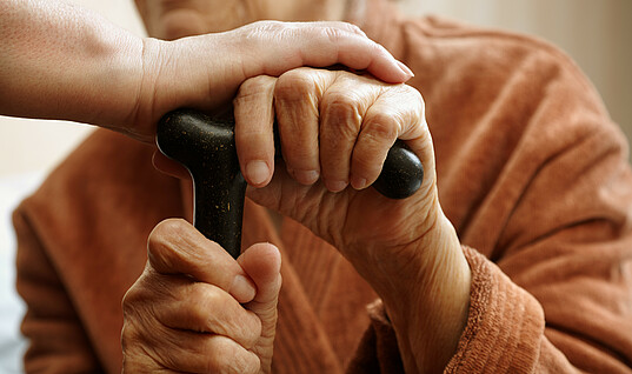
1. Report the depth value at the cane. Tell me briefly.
Maybe 445 millimetres.
